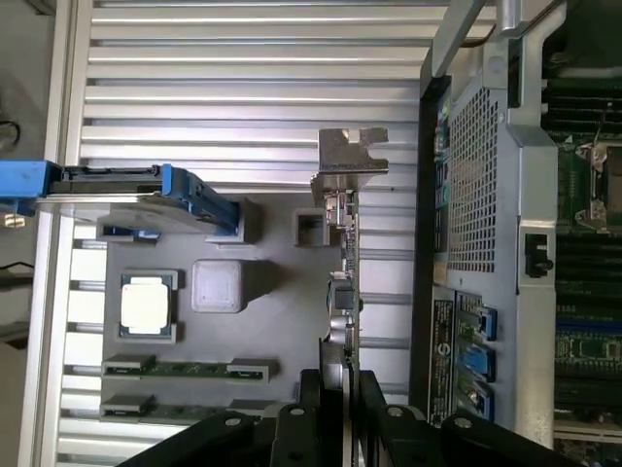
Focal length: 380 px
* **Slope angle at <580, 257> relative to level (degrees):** 2
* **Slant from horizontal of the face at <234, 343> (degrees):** 2
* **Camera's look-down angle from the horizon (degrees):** 84
